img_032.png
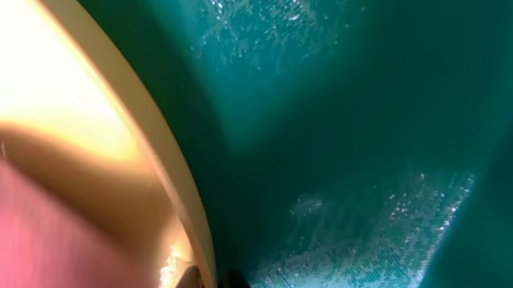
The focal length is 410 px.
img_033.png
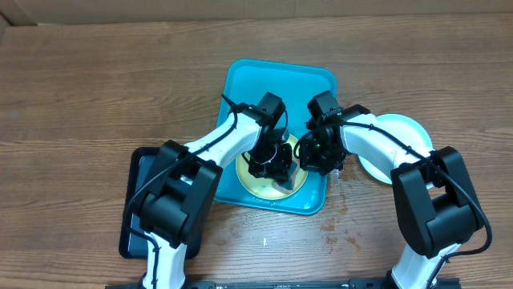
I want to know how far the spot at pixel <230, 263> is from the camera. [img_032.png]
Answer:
Roughly 98 mm from the viewpoint.
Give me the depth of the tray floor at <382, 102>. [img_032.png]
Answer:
About 72 mm from the camera.
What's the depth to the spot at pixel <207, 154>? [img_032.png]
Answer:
Estimated at 84 mm.
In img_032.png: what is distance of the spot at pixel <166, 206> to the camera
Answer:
Looks like 89 mm.
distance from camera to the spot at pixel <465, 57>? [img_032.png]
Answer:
Somewhere near 66 mm.
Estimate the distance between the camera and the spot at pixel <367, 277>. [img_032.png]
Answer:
Roughly 92 mm from the viewpoint.
